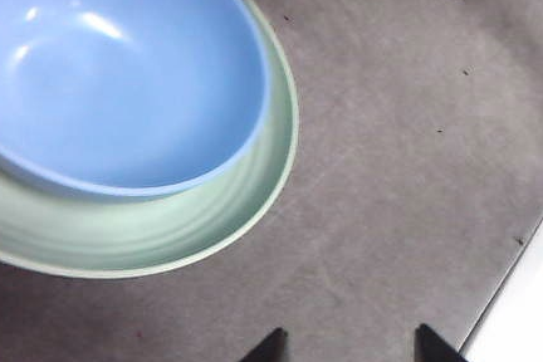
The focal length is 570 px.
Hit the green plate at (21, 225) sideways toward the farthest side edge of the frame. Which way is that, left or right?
right
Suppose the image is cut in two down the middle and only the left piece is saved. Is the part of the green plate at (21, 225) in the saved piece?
yes
